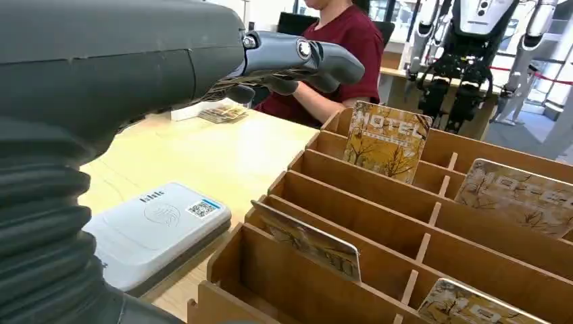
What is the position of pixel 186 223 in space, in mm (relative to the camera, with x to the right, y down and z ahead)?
(-91, 52, 251)

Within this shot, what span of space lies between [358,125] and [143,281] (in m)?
0.190

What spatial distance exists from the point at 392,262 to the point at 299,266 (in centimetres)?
5.2

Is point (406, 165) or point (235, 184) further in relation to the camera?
point (235, 184)

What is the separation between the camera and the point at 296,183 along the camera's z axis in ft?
0.673

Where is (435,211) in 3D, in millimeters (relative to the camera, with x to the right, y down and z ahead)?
(87, 29, 175)

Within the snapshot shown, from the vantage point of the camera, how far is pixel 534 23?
4.925 feet

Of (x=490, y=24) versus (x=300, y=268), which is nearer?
(x=300, y=268)

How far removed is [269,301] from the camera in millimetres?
191

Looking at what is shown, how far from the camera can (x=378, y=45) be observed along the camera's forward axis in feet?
2.533

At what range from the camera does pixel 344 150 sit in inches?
9.09

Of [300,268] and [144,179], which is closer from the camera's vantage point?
[300,268]

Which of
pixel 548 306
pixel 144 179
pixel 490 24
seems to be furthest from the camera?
pixel 490 24

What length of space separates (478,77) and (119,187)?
1927 millimetres

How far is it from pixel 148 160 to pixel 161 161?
0.020 meters

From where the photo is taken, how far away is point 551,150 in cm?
255.7

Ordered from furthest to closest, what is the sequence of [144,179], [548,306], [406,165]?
1. [144,179]
2. [406,165]
3. [548,306]

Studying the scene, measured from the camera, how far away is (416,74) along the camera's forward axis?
188.9 centimetres

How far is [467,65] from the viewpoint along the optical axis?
1711mm

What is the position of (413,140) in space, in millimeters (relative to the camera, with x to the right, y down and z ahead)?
(84, -16, 198)

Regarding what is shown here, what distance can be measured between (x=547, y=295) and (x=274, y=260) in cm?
14.2

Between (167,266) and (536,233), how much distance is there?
241 millimetres

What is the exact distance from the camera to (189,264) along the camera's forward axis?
0.804 ft
